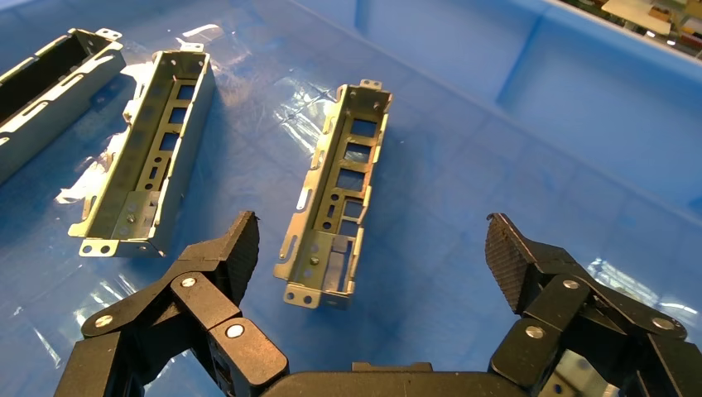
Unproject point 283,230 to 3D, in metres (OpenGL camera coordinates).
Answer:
(-0.036, -0.014, -0.187)

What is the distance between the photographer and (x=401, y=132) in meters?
0.226

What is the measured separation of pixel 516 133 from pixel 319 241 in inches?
5.94

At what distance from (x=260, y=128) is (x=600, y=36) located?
19.0cm

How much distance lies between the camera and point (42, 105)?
189 mm

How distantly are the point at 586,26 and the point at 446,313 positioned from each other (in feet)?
0.530

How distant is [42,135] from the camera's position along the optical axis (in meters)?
0.193

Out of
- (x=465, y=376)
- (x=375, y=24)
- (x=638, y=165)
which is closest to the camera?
(x=465, y=376)

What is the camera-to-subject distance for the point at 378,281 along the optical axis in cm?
17.7

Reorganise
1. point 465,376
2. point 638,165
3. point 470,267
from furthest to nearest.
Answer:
point 638,165, point 470,267, point 465,376

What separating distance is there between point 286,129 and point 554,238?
0.166 m

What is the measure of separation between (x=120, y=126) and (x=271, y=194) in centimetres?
10.2

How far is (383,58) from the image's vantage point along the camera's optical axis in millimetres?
259

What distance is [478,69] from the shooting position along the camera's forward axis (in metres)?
0.231

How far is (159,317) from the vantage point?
0.092m

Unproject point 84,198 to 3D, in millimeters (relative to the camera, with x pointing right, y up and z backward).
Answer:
(-138, 2, -183)

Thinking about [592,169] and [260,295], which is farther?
[592,169]

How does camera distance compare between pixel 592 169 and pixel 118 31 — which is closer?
pixel 592 169

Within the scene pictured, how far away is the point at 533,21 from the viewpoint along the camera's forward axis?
19.4 cm

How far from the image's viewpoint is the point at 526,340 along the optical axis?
77 millimetres

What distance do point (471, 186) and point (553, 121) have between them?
0.234 feet

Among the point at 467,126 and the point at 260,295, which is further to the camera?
the point at 467,126

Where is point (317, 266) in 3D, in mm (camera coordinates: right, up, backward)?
(-16, -29, -161)
